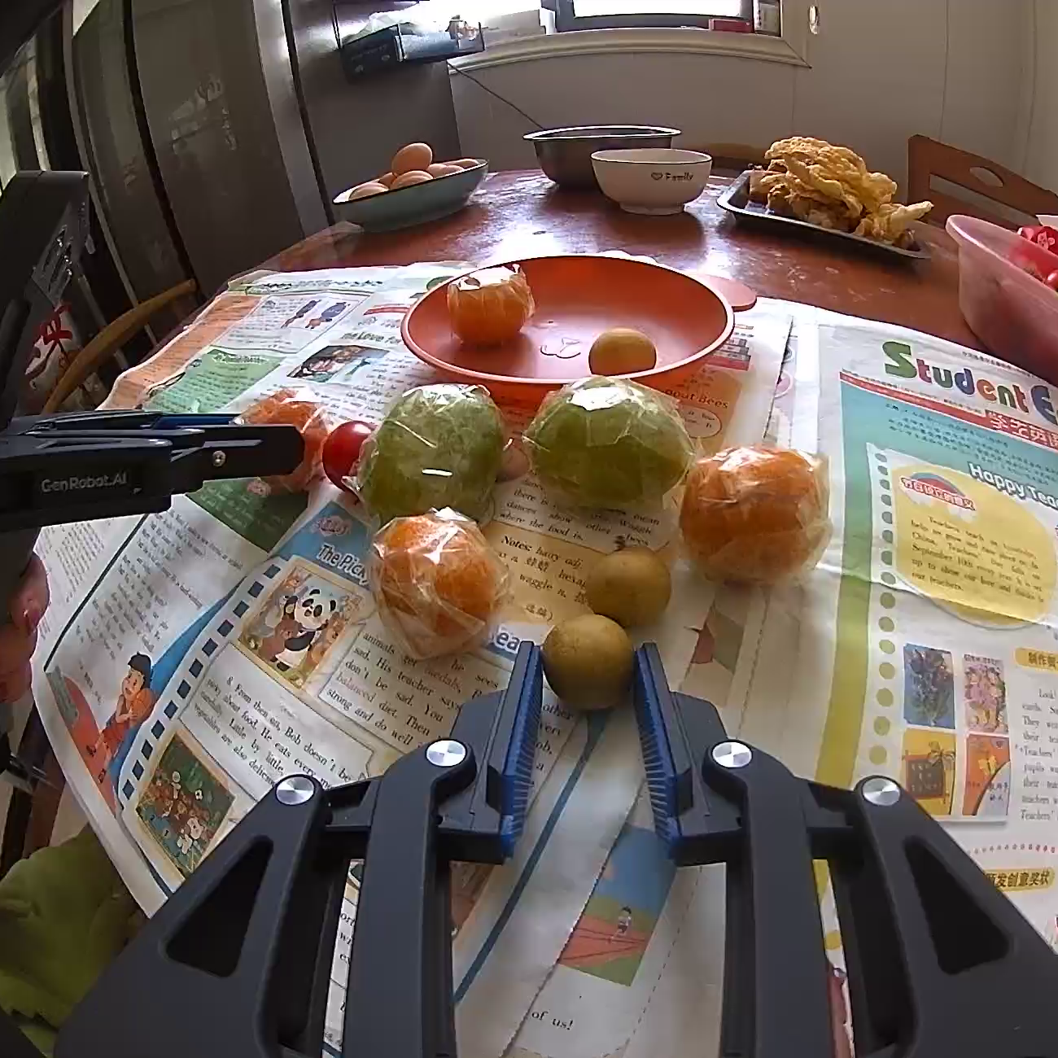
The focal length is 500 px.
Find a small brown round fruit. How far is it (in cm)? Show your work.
Pixel: (585, 652)
Endpoints: (587, 614), (587, 710)
Size in the image = 710 - 614 = 96 px
True size ≈ 2.4 cm
Distance from the camera = focal length × true size / size in the image = 500 × 2.4 / 96 = 12.5 cm
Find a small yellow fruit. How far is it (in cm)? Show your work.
Pixel: (622, 351)
Endpoints: (589, 351), (655, 351)
Size in the image = 655 - 589 = 66 px
True size ≈ 2.6 cm
Distance from the camera = focal length × true size / size in the image = 500 × 2.6 / 66 = 19.7 cm
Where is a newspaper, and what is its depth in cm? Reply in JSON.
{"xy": [174, 706], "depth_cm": 12.3}
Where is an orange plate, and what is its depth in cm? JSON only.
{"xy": [581, 295], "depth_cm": 25.5}
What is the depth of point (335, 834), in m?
0.063
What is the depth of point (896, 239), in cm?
33.2
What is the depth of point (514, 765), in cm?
8.0
